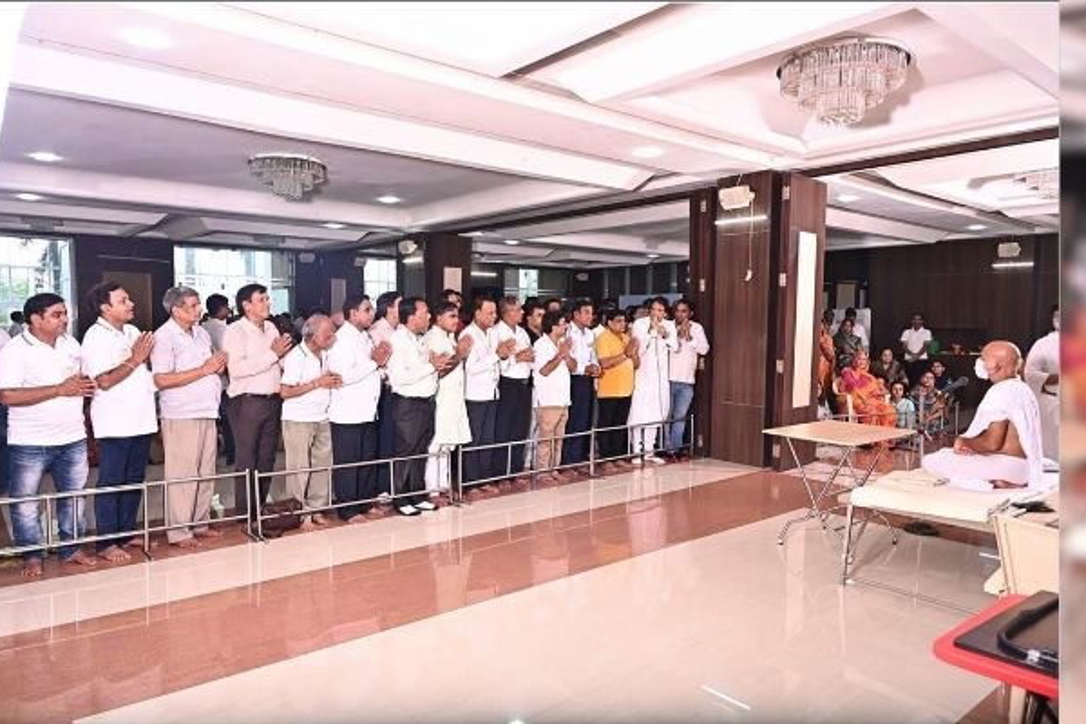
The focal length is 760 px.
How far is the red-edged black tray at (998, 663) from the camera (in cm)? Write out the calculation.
Edge pixels: (934, 642), (1056, 697)
Real size ~ 25.4 cm
Apparent size = sqrt((1056 - 934)**2 + (697 - 642)**2) = 134 px
Depth = focal length * real size / apparent size = 760 * 25.4 / 134 = 144.1 cm
